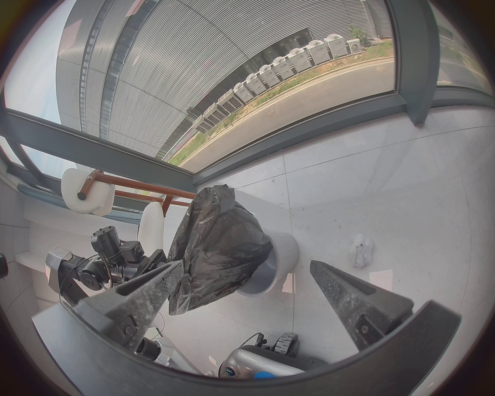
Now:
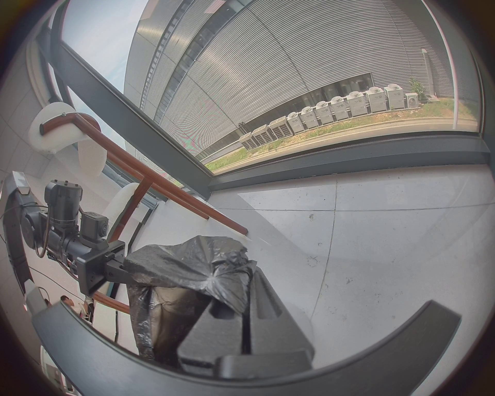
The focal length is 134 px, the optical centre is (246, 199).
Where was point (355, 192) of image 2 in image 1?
[294, 158]
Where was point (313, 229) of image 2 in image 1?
[276, 188]
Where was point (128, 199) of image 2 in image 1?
[162, 216]
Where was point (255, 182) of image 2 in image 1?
[229, 169]
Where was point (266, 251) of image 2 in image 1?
[254, 211]
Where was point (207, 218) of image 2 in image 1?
hidden
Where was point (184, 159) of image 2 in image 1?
[166, 170]
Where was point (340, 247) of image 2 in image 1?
[293, 192]
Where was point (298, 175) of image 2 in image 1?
[257, 157]
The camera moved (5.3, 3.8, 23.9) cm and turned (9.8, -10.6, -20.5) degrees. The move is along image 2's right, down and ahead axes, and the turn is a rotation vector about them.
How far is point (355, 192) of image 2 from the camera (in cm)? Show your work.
In image 1: (294, 158)
Lens distortion: too large to triangulate
Depth: about 32.7 cm
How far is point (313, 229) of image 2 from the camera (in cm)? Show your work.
In image 1: (276, 188)
Lens distortion: too large to triangulate
Depth: about 36.0 cm
